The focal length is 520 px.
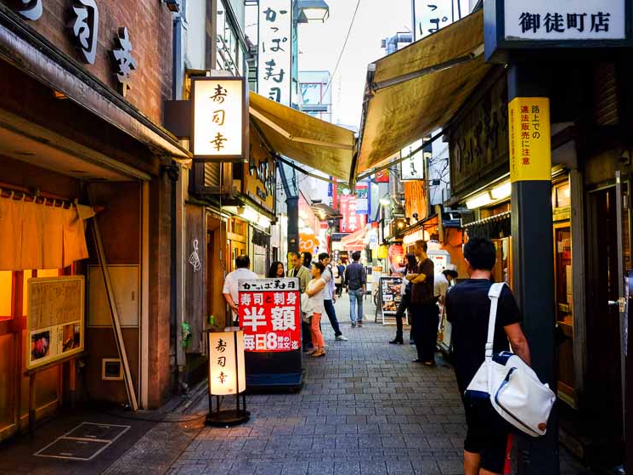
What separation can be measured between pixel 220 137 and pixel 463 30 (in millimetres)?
3715

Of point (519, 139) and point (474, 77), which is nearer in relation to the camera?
point (519, 139)

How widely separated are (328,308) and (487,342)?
29.7ft

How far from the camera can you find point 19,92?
4306 millimetres

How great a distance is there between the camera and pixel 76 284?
7000mm

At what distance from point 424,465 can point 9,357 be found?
4789 mm

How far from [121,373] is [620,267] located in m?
6.24

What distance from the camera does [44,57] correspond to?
130 inches

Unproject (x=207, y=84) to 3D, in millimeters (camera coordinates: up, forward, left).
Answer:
(2264, 7703, 1608)

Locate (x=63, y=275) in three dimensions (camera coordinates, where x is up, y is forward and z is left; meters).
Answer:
(-0.50, 6.89, 3.33)

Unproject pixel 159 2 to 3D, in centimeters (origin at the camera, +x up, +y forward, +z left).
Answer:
(339, 751, 226)

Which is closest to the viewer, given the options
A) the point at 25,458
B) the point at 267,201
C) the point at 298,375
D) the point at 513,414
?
the point at 513,414

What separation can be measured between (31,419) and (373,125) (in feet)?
19.0

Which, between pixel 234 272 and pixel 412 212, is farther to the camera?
pixel 412 212

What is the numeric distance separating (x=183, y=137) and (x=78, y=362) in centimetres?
352

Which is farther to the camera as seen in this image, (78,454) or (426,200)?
(426,200)

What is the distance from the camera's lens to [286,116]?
919 cm

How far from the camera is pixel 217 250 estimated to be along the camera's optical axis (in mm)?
10668

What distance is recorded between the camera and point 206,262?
917cm

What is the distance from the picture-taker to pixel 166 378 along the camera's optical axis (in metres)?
7.39

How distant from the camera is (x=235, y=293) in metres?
8.63

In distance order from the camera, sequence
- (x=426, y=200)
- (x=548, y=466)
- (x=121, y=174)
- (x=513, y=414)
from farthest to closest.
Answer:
(x=426, y=200)
(x=121, y=174)
(x=548, y=466)
(x=513, y=414)

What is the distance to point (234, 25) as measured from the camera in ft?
44.7
